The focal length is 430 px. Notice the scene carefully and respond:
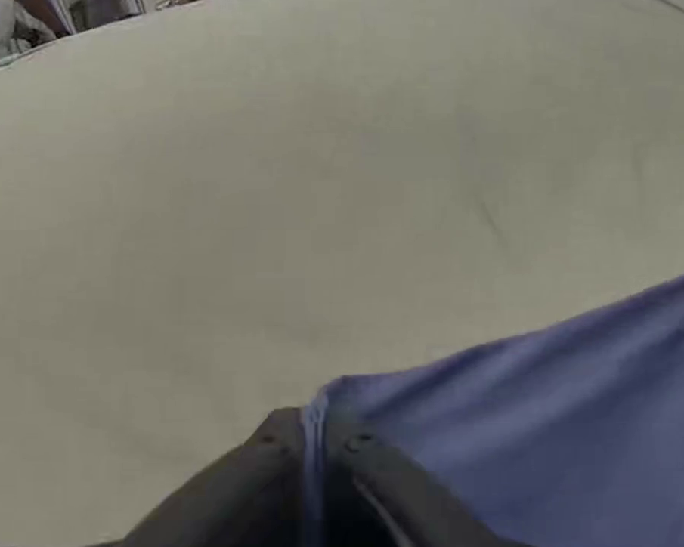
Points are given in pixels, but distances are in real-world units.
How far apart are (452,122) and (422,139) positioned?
0.124 ft

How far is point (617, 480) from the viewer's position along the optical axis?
13.5 centimetres

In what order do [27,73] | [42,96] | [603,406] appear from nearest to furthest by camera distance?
1. [603,406]
2. [42,96]
3. [27,73]

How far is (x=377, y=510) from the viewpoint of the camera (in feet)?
0.262

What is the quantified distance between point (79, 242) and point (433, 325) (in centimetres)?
24.0

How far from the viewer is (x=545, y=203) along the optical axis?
0.872ft

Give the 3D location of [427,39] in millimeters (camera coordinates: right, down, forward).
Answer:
(104, -269, 447)

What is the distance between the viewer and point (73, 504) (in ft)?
0.518

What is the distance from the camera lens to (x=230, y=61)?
1.441 feet

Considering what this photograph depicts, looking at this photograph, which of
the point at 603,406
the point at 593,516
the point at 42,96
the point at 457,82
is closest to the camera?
the point at 593,516

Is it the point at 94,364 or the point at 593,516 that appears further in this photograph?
the point at 94,364

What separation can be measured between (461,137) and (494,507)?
0.264 metres

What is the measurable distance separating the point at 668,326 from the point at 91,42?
2.674 ft

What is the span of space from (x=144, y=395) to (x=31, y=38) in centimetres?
251.6

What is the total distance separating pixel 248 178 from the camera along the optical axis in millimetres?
297

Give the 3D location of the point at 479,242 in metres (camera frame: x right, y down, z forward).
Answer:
(0.082, -0.018, 0.248)

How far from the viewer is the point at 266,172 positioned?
0.301 m

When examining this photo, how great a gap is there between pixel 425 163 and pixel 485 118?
85 mm

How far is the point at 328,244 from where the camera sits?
0.254 meters

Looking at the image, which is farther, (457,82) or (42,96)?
(42,96)

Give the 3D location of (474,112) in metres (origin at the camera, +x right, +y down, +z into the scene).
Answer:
(0.114, -0.134, 0.338)

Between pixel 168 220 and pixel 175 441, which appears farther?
pixel 168 220

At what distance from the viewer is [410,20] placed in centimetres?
49.1
